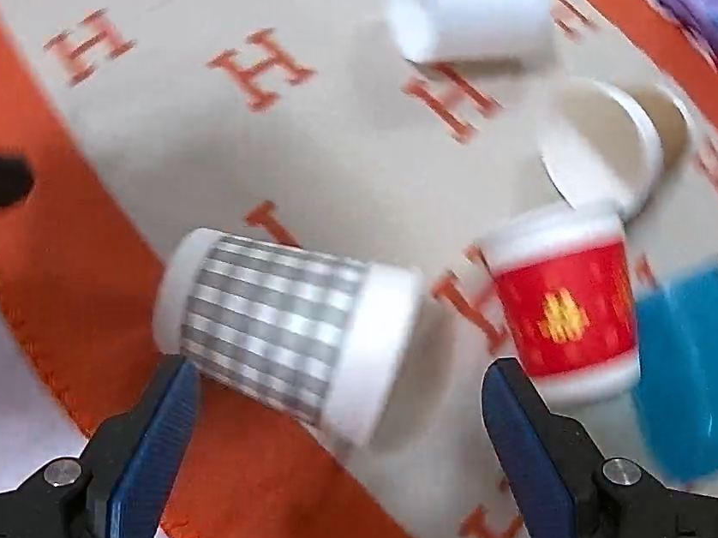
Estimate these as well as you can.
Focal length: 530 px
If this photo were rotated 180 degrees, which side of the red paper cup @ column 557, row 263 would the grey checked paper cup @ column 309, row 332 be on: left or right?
right
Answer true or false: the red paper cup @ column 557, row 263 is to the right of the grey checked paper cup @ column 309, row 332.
true
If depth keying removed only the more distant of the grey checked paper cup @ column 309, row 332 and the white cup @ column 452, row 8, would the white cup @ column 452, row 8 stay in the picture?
no
